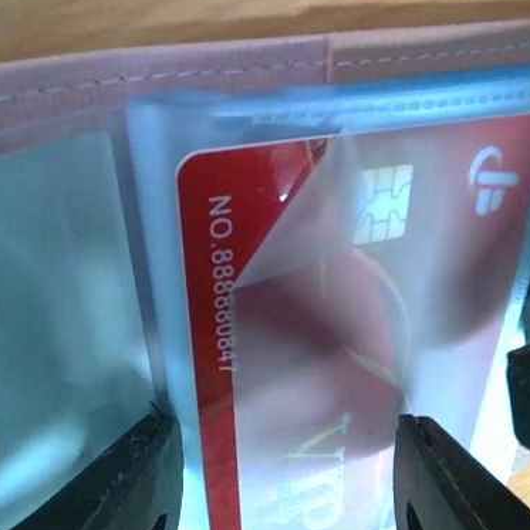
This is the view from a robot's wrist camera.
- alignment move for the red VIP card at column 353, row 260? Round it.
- 1 cm to the right, then 3 cm up
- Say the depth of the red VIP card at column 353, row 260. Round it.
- 8 cm
